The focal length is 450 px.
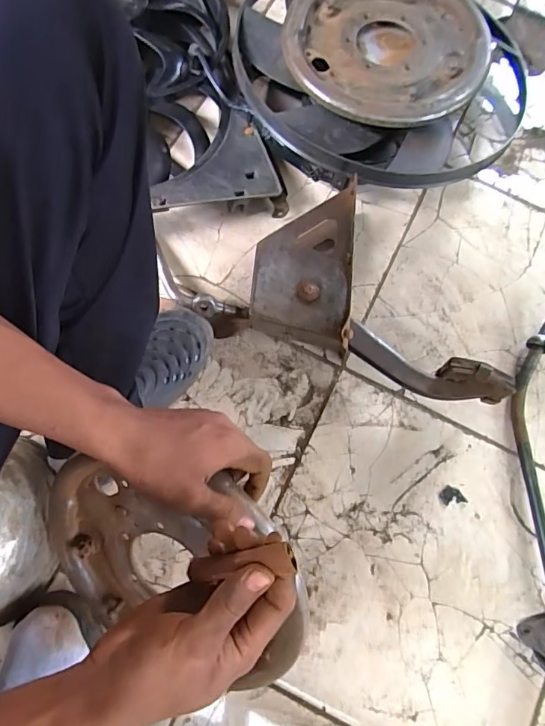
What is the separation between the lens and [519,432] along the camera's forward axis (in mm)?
613

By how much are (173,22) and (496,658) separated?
986mm

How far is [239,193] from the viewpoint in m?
0.634

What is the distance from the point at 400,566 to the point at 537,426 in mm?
270

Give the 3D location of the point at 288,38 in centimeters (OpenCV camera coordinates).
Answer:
(2.2, -44.9, 62.1)

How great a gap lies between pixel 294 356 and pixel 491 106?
51.3 centimetres

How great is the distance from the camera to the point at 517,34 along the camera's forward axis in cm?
73.8

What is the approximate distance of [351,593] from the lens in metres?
0.570

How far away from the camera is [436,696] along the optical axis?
54.3cm

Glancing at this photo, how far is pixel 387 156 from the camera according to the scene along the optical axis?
63.4 centimetres

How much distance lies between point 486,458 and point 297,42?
2.066 feet

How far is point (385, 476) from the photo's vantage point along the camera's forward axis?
1.993 ft

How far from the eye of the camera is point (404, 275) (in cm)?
67.7

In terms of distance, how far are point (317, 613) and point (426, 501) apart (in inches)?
7.89

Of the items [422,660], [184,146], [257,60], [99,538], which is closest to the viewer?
[99,538]

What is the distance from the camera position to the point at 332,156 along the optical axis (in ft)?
1.987

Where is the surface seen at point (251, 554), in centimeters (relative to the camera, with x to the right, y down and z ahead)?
(-1.3, 12.1, 28.5)

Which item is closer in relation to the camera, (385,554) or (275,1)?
(385,554)

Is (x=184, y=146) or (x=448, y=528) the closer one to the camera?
(x=448, y=528)

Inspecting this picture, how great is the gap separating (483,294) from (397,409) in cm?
22.1

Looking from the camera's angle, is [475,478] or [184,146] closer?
[475,478]

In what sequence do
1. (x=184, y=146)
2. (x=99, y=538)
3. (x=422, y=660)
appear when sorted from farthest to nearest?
(x=184, y=146)
(x=422, y=660)
(x=99, y=538)

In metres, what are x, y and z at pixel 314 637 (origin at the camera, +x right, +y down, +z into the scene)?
(0.053, 0.341, 0.559)
